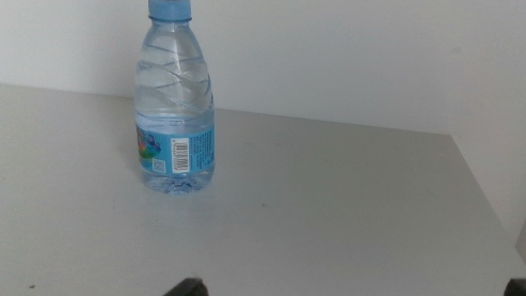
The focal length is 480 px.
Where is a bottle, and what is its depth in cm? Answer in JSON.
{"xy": [173, 99], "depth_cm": 40.5}
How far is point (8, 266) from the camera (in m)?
0.334
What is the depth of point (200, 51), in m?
0.415
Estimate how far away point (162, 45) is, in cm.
39.0
